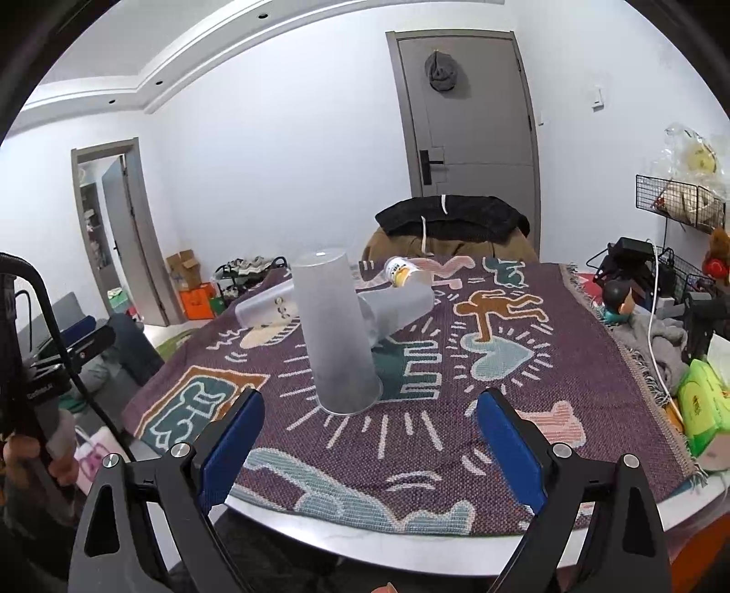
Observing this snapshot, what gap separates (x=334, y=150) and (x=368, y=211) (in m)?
0.50

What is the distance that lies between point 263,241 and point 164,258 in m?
1.24

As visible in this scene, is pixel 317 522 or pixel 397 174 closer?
pixel 317 522

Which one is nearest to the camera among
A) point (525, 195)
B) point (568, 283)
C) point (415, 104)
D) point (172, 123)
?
point (568, 283)

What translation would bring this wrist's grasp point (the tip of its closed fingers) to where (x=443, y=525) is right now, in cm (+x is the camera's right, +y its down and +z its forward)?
(6.0, 13.8, 4.9)

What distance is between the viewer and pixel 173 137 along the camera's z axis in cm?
176.3

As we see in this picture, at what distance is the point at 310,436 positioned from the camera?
29.4 cm

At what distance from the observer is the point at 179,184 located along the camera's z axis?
1.99 metres

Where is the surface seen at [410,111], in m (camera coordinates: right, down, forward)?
(0.266, -1.299, 1.454)

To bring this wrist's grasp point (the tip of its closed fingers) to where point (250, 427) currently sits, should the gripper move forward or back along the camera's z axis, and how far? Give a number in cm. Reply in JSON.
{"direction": "back", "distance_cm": 3.6}

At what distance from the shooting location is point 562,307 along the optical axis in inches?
17.54

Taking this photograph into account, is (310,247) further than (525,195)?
Yes

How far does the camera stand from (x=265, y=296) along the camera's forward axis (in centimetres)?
53.5

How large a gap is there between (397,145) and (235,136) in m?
1.28

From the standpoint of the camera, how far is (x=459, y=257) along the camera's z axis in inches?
25.33

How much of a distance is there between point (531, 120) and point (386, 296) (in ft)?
5.96

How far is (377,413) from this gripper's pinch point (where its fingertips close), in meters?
0.20

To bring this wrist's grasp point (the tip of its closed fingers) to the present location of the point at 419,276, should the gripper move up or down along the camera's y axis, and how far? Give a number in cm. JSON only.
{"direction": "up", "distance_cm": 10.9}

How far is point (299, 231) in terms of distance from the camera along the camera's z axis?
202.2 cm

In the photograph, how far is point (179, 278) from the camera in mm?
2337

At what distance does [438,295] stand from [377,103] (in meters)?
1.62

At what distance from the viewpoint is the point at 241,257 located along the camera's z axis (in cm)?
223.6

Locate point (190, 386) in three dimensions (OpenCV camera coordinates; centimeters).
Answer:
(-29.9, 12.2, 39.2)

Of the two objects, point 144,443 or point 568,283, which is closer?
point 144,443

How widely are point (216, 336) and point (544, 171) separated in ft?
6.30

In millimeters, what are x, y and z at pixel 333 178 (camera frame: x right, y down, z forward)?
(-250, -937, 1784)

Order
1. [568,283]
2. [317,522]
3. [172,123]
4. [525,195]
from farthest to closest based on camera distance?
[172,123], [525,195], [568,283], [317,522]
